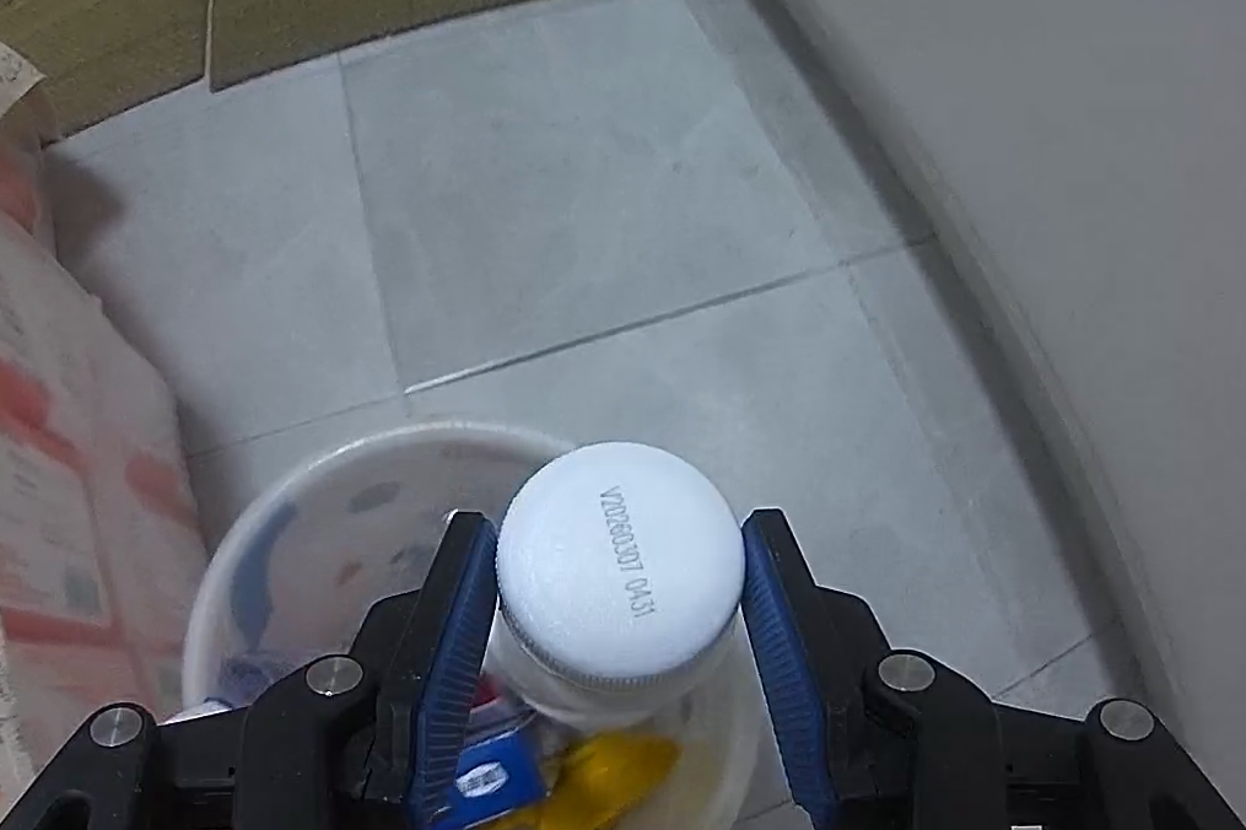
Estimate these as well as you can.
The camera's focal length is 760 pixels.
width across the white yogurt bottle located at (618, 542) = 36 mm
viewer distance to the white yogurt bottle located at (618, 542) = 109 mm
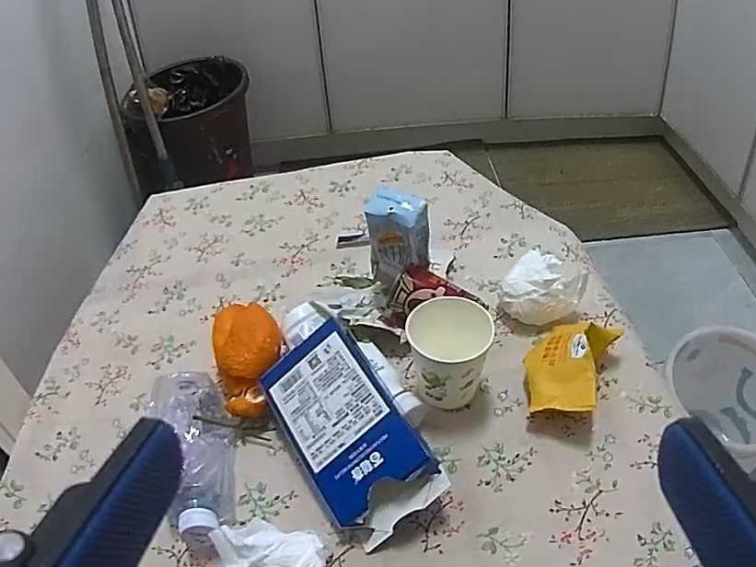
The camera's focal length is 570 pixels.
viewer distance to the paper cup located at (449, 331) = 463 mm
